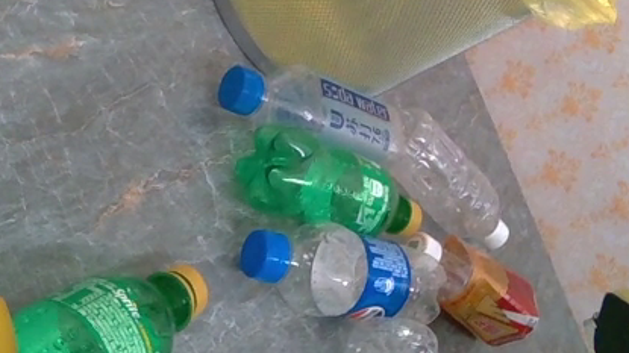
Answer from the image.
Query: Turn this picture through a half turn: is the red label located at (482,293) then on the left or right of it?
Result: left
Query: Suppose both were swapped for identical balls at the same spots. Which ball would appear larger, the red label located at (482,293) or the yellow cap located at (191,288)?
Result: the yellow cap
Query: For the red label located at (482,293) to have a smaller x coordinate than the yellow cap located at (191,288), which way must the x-axis increase across the image: right or left?
Result: left
Query: Which way, right or left in the image, would the blue label located at (385,276) be shoved if the yellow cap located at (191,288) were pushed straight into it?
Result: right
